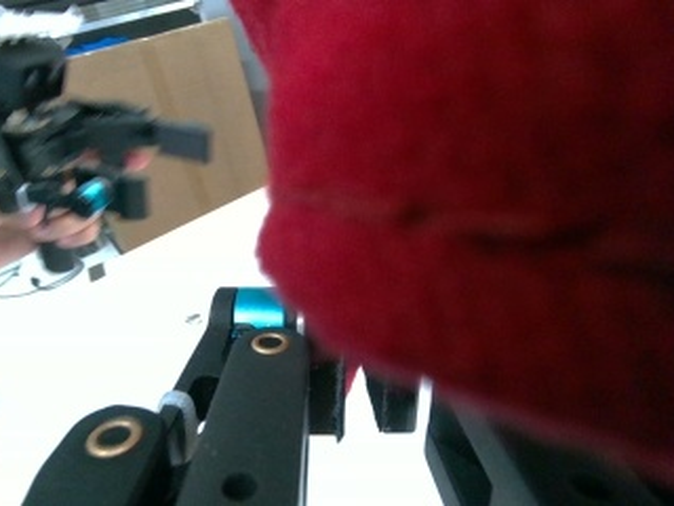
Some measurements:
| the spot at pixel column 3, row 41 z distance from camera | 9.3 in. |
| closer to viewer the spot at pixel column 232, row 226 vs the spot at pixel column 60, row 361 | The spot at pixel column 60, row 361. |
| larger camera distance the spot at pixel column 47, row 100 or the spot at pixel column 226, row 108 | The spot at pixel column 226, row 108. |
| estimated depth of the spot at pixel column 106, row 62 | 59.5 in. |
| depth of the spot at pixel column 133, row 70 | 61.9 in. |
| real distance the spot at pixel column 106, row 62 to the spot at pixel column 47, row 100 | 59.0 in. |
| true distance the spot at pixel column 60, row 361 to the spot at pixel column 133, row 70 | 58.5 in. |
